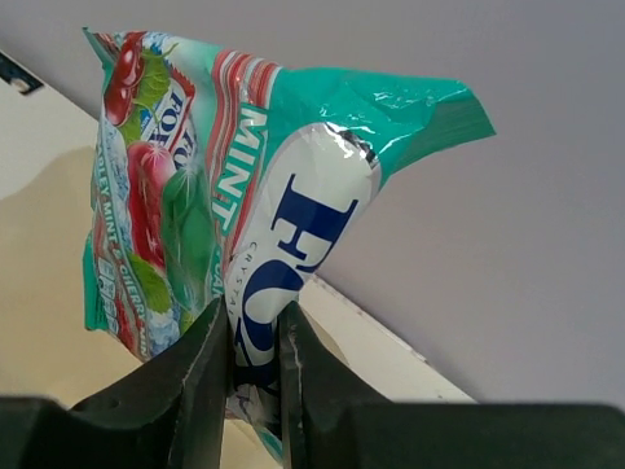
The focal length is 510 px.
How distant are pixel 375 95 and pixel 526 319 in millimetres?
384

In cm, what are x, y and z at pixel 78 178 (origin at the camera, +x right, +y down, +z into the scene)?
(-29.3, -7.1, 61.7)

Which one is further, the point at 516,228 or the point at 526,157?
the point at 516,228

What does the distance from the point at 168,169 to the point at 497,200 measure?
0.296 metres

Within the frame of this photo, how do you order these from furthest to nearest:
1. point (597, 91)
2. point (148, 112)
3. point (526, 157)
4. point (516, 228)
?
1. point (516, 228)
2. point (526, 157)
3. point (597, 91)
4. point (148, 112)

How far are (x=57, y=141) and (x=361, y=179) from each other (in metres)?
0.650

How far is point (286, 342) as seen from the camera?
10.7 centimetres

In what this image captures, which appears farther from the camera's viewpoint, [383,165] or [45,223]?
[45,223]

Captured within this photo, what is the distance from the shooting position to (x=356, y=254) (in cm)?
54.2

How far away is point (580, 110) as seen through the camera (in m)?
0.321

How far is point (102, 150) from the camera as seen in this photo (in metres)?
0.188

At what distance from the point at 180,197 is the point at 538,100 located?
0.261 metres

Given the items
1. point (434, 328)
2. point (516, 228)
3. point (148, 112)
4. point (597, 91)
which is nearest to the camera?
point (148, 112)

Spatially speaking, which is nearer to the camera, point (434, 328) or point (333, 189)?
point (333, 189)

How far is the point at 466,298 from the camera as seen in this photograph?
479mm

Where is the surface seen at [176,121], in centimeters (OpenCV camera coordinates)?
(-4.4, -3.7, 16.3)

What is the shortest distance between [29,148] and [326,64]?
1.439 ft

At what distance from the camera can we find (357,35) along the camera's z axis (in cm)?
38.3

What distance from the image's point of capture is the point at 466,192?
408 mm

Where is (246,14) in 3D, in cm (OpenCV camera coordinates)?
(-5.7, -18.6, 43.4)

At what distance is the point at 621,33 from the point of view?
0.286 m

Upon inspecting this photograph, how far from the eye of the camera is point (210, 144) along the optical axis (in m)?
0.150
